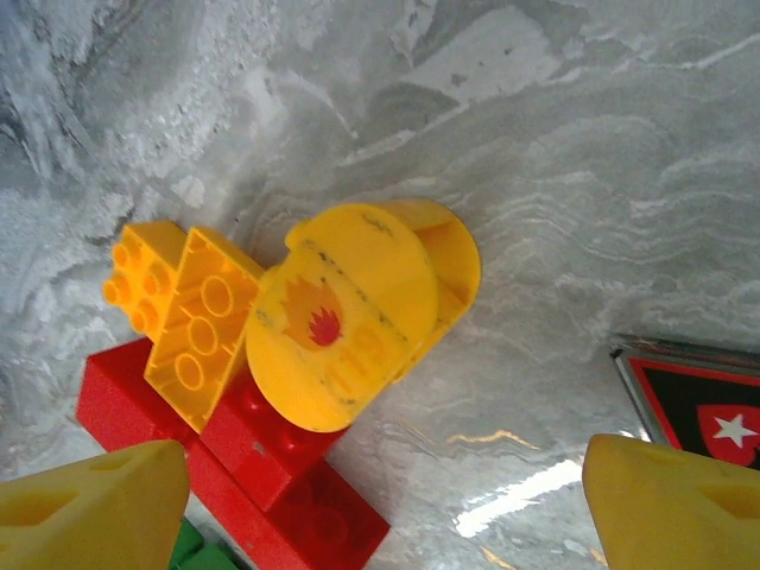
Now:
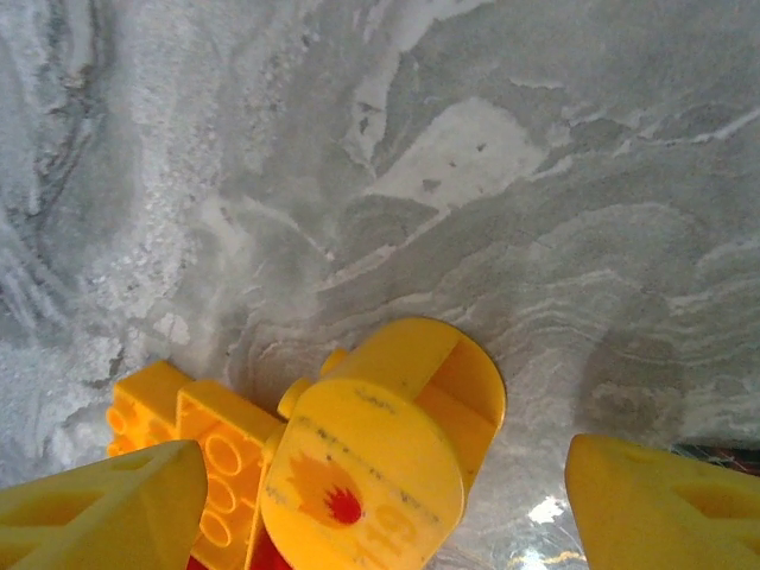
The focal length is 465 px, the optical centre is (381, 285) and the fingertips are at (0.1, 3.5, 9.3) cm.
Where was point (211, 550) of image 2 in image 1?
[181, 393]
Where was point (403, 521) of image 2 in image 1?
[375, 341]
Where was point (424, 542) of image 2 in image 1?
[389, 359]
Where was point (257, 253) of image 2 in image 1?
[288, 125]
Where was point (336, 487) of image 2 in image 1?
[322, 309]
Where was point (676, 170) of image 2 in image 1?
[660, 90]
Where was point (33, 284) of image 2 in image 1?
[59, 134]
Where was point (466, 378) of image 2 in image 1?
[451, 254]
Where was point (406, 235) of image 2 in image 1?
[426, 123]
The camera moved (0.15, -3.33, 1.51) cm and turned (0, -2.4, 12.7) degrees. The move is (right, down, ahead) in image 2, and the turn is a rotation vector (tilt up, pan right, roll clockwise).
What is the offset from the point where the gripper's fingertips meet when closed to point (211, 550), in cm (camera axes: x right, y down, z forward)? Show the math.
Match in image 1: (181, 393)
Lens distortion: small
With the camera's turn undone = (181, 393) rotated by (0, 2.4, -12.7) degrees = (231, 430)
Disparity in y = 430 - 550 = -120 px
Pixels from centre = 430 - 285 = 145 px
Depth = (focal length × move down - pixels from centre × move ahead) / disparity = (465 × (-3.33) - 145 × 1.51) / (-120) = (-1548.45 - 218.95) / (-120) = -1767.4 / (-120) = 14.7 cm
Right of the camera = (x - centre x) × depth / focal length = (211 - 381) × 14.7 / 465 = -5.4 cm
Down from the camera = (y - centre y) × depth / focal length = (550 - 285) × 14.7 / 465 = 8.4 cm
From the fingertips = (right, down, depth) - fingertips = (-5.4, 8.4, 14.7) - (0.1, 3.5, 9.3) = (-5.5, 4.9, 5.4) cm
If I closed now, would that point be between the fingertips? no
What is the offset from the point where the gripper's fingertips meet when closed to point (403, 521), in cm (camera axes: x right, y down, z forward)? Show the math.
Match in image 1: (375, 341)
Lens distortion: small
With the camera's turn undone = (375, 341) rotated by (0, 2.4, -12.7) degrees = (407, 339)
Disparity in y = 339 - 521 = -182 px
Pixels from centre = 339 - 285 = 54 px
Depth = (focal length × move down - pixels from centre × move ahead) / disparity = (465 × (-3.33) - 54 × 1.51) / (-182) = (-1548.45 - 81.54) / (-182) = -1629.99 / (-182) = 9.0 cm
Right of the camera = (x - centre x) × depth / focal length = (403 - 381) × 9.0 / 465 = 0.4 cm
Down from the camera = (y - centre y) × depth / focal length = (521 - 285) × 9.0 / 465 = 4.6 cm
From the fingertips = (right, down, depth) - fingertips = (0.4, 4.6, 9.0) - (0.1, 3.5, 9.3) = (0.3, 1.1, -0.3) cm
If I closed now, would that point be between the fingertips? yes
